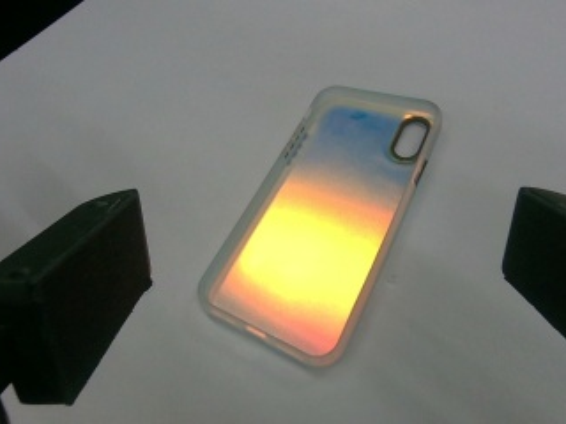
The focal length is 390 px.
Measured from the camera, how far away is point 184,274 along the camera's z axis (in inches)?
7.81

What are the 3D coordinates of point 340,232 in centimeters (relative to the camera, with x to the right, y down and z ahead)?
(2.8, 1.0, 18.8)

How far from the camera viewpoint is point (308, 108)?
23.8 centimetres

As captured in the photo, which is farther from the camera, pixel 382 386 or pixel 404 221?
pixel 404 221

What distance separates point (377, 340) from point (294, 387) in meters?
0.039

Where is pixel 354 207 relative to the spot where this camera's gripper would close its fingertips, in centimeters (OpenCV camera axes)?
(2.3, -0.9, 8.2)

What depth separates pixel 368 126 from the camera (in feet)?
0.717

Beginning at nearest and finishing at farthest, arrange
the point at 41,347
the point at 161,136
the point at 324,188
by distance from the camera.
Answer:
1. the point at 41,347
2. the point at 324,188
3. the point at 161,136

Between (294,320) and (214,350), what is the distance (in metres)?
0.038

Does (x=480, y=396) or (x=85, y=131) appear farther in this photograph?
(x=85, y=131)

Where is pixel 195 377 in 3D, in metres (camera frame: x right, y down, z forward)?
(-0.038, 0.073, 0.170)

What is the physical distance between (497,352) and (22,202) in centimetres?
28.4

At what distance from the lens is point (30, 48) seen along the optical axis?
357 mm

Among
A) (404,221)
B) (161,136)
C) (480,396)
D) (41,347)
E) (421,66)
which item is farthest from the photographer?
(161,136)

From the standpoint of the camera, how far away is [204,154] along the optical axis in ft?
0.784

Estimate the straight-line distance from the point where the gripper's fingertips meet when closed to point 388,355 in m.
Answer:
0.073

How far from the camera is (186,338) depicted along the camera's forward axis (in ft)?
0.592

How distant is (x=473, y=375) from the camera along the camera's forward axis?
0.468 ft

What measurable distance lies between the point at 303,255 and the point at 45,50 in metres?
0.322

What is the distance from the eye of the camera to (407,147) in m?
0.205

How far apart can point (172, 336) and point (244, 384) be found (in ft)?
0.142

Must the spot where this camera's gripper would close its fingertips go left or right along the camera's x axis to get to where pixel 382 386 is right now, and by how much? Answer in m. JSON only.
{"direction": "right", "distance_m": 0.026}

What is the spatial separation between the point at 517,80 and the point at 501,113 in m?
0.028

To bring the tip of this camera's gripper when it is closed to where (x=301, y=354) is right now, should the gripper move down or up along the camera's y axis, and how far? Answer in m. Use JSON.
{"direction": "down", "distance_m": 0.054}

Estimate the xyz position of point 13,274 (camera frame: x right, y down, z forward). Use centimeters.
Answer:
(-4.0, 0.9, 5.9)

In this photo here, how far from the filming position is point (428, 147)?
20.1 centimetres

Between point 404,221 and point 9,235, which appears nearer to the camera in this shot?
point 404,221
